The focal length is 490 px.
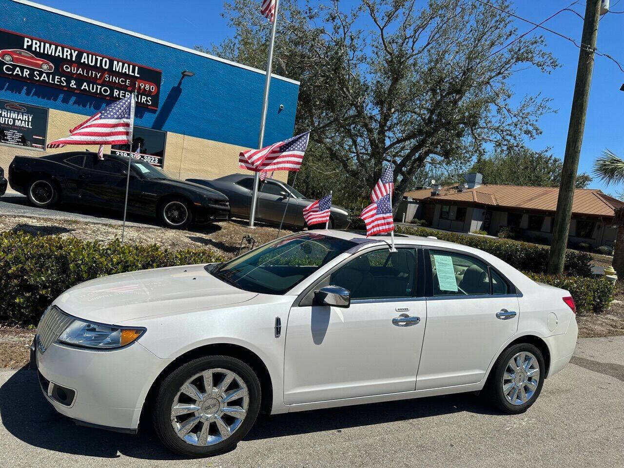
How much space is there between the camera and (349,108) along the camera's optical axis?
23.5m

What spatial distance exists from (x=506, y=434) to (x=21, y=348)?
452 cm

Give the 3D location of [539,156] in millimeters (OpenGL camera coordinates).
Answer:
(19164, 6538, -40844)

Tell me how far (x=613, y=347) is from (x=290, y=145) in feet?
20.0

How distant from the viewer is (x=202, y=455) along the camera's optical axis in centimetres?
324

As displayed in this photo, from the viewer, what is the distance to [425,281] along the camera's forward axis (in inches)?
163

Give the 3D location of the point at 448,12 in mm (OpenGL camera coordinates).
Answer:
(5925, 9601, -21047)

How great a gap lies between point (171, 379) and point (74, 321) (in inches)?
29.4

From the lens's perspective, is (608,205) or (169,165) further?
(608,205)

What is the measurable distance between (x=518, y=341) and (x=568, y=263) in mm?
9573

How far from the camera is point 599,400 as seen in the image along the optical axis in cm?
512

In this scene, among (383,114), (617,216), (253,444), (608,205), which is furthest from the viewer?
(608,205)

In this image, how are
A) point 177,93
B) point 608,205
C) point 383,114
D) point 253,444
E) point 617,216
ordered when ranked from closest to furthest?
point 253,444 → point 617,216 → point 177,93 → point 383,114 → point 608,205

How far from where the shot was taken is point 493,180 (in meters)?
61.4

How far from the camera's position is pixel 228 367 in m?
3.26

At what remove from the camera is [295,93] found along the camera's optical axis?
18.4m

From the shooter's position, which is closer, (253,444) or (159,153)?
(253,444)

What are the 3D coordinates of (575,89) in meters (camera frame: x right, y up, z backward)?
(5.81, 3.18, -10.71)

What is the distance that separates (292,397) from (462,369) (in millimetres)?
1610

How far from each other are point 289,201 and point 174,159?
5245 mm

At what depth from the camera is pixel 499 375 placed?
4414 millimetres

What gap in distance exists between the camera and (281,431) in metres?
3.76
